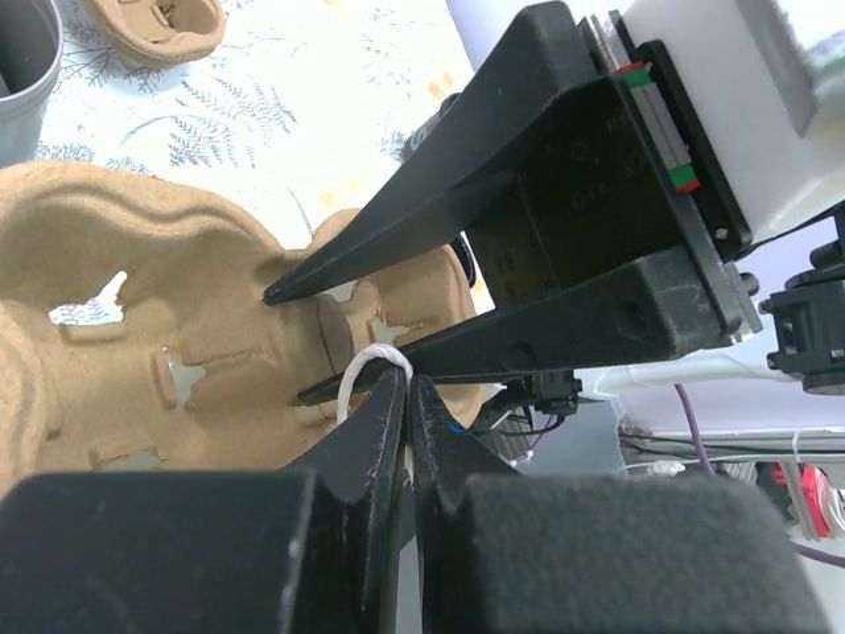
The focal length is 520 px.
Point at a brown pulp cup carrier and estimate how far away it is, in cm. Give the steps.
Position in the image: (192, 36)
Edge pixels: (103, 34), (222, 34)
Apparent span = 222 - 103 = 119 px
True span ~ 9.3 cm
Distance from the camera = focal length * true span / apparent span = 520 * 9.3 / 119 = 40.6 cm
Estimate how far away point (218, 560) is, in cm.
3.0
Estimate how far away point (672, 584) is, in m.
0.029
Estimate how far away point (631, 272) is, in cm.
10.5
